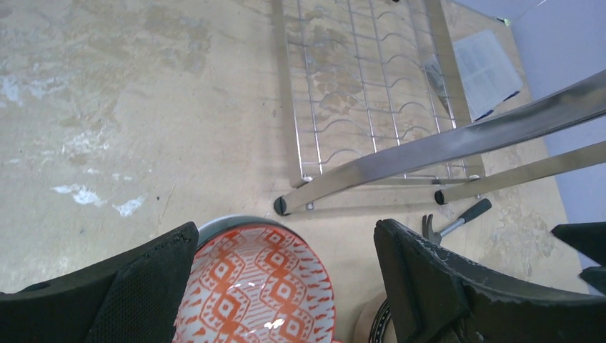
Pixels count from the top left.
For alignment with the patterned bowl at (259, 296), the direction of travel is left.
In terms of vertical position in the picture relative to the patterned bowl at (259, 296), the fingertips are further up.
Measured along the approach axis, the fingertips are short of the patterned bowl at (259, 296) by 0.015 m.
